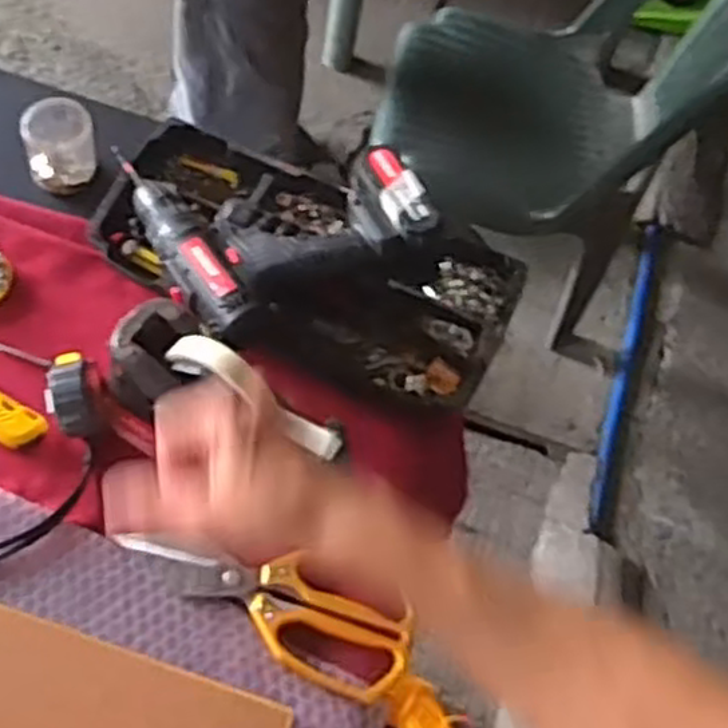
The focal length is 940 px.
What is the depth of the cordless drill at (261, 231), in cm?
81.0
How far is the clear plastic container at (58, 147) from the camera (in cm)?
87.6
